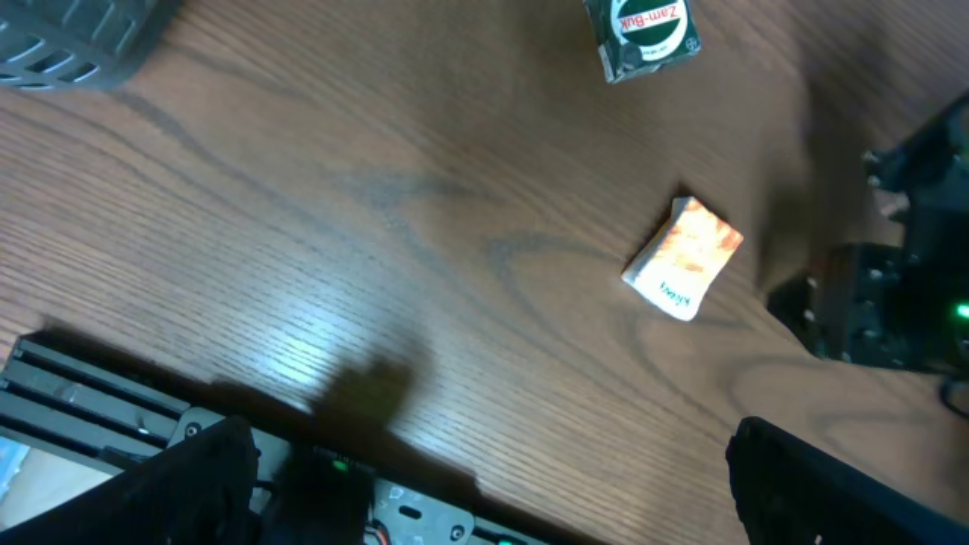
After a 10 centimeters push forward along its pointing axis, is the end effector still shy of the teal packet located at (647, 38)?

Yes.

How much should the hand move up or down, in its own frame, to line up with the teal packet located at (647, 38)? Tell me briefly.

You'd move 6.9 centimeters up.

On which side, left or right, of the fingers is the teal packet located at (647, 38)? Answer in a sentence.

Relative to the end effector, the teal packet located at (647, 38) falls on the right.

